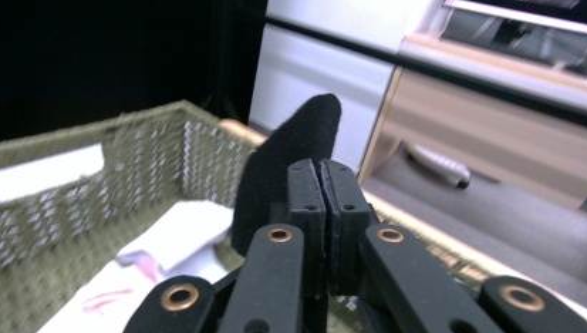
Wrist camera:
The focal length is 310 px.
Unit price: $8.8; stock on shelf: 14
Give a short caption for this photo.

Gripper holding dark cloth over a basket

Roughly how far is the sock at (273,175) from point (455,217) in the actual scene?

1.69 m

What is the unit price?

$8.8

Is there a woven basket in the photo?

Yes, there is a woven basket in view.

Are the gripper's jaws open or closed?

Closed

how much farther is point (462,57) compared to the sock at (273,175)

0.97 m

